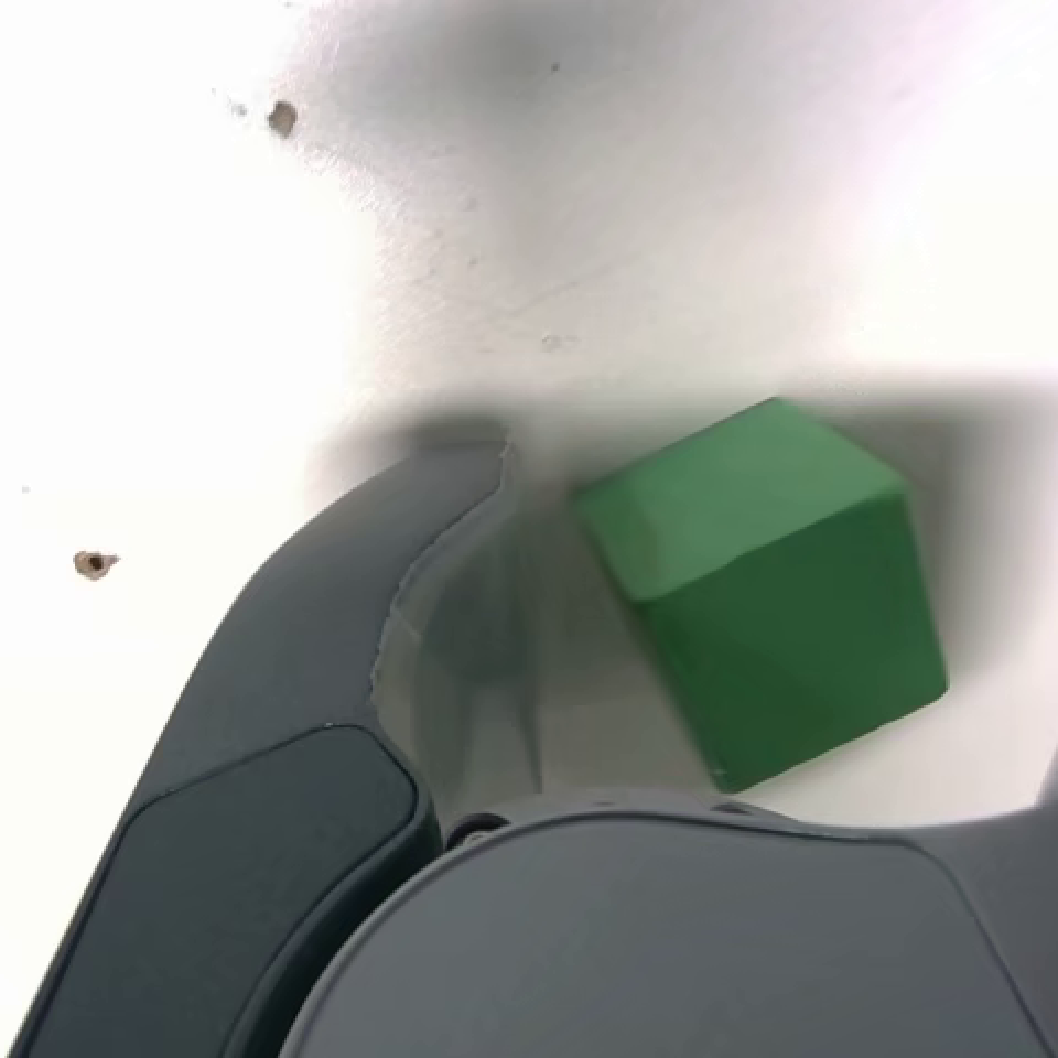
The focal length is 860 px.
The green cube at (772, 585) measures 0.039 m across.
